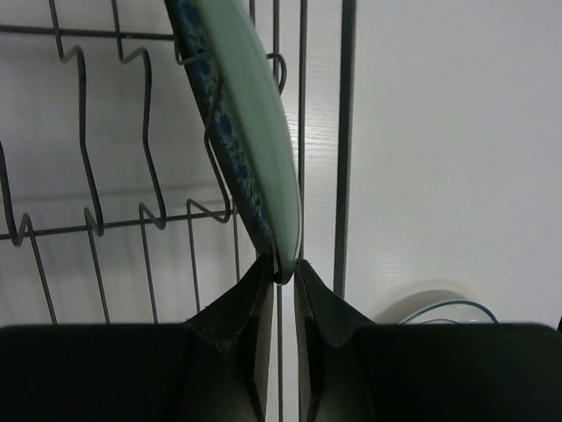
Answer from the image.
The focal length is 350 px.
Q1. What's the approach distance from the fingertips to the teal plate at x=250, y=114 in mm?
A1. 19 mm

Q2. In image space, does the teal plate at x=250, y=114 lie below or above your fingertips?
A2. above

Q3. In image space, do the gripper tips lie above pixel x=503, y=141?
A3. no

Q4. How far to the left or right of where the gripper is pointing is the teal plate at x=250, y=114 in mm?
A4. 9 mm to the left

